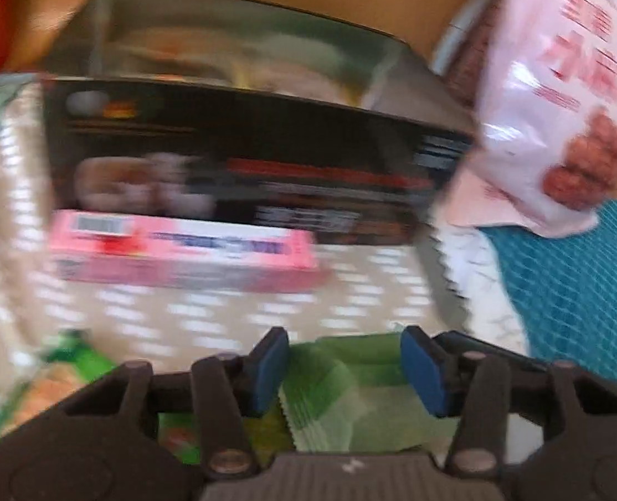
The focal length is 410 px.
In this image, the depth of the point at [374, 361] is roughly 14 centimetres.
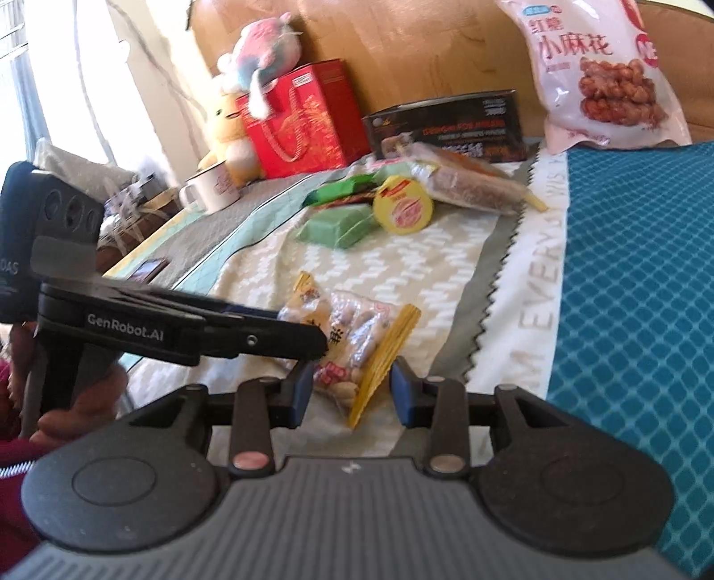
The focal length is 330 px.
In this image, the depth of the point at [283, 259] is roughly 30 centimetres.
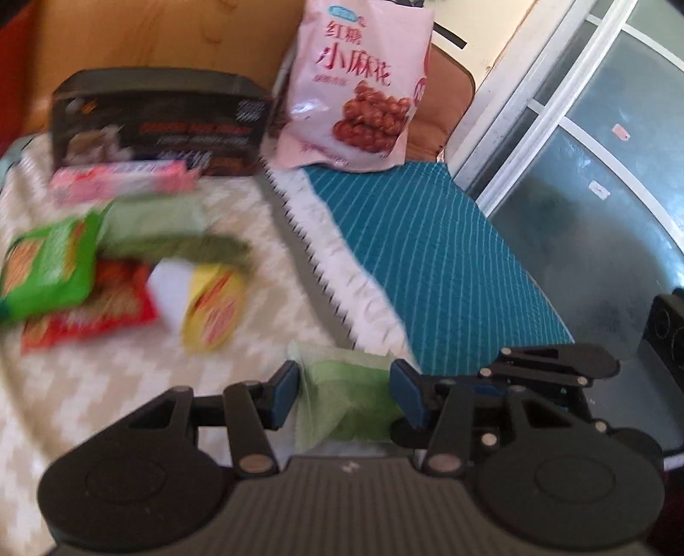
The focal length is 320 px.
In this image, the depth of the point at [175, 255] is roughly 15 centimetres.
